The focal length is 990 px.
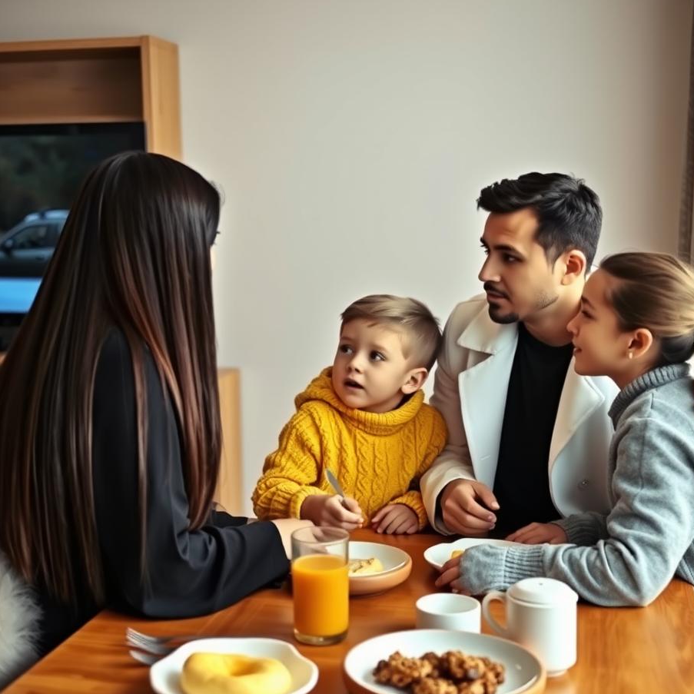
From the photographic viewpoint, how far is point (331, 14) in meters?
3.75

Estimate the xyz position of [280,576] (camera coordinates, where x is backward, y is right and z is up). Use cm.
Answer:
(-144, -10, -33)

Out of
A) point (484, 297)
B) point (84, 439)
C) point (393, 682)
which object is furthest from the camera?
point (484, 297)

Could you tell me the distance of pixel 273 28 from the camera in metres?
3.80

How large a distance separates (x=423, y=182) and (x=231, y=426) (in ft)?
3.94

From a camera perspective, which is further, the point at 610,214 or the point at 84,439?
the point at 610,214

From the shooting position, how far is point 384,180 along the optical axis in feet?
12.4

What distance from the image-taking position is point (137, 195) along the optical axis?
4.52ft

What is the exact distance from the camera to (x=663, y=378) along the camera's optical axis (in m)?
1.50

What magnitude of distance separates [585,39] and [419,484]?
2.28m

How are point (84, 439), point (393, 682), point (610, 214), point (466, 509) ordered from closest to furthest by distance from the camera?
point (393, 682) < point (84, 439) < point (466, 509) < point (610, 214)

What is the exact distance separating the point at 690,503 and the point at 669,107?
2485mm

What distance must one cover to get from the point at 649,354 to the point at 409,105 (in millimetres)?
2392

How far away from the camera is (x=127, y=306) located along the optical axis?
4.43 feet

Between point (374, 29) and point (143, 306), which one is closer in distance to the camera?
point (143, 306)

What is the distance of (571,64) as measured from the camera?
3584 mm

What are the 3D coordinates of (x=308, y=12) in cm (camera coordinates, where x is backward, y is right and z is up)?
(-376, -14, 126)

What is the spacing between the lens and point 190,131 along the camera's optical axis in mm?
3938

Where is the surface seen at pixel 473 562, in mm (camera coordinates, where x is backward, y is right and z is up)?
(-1412, 181, -308)

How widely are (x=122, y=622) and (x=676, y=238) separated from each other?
277cm

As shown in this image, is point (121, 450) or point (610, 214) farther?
point (610, 214)

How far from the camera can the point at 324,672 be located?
117 cm

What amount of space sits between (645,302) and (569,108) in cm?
227
